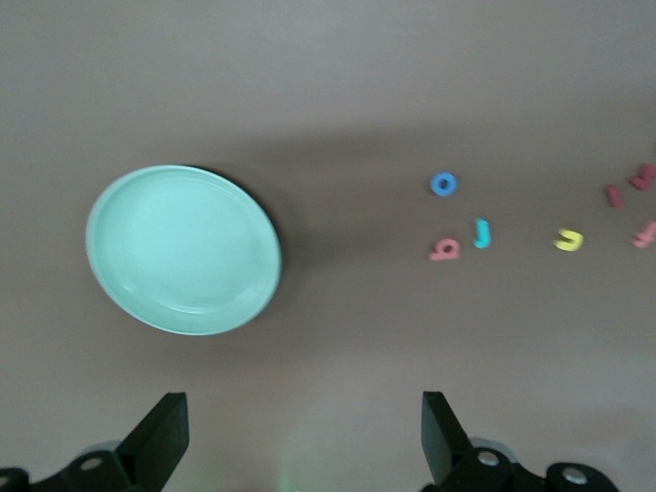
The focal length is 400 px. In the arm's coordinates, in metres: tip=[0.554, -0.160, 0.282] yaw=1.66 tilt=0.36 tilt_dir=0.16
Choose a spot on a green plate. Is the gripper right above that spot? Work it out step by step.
Green plate: pixel (182, 249)
Going straight down, the gripper lands at: (312, 192)
Error right in the image ~ -0.146 m
Error up in the image ~ -0.059 m
Image right, in the arm's axes = (cos(yaw), sin(yaw)) = (cos(1.66), sin(1.66)) = (-0.089, 0.996)
Image up, in the arm's axes = (-sin(yaw), cos(yaw)) = (-0.996, -0.089)
Move = error right * image right + error up * image up = -0.146 * (-0.089, 0.996) + (-0.059) * (-0.996, -0.089) = (0.072, -0.140) m
Goal = tip + move = (0.554, -0.160) + (0.072, -0.140) = (0.626, -0.300) m
Distance to move = sqrt(0.072**2 + (-0.140)**2) = 0.157 m
Lined up (within 0.02 m)? 0.157 >= 0.02, so no
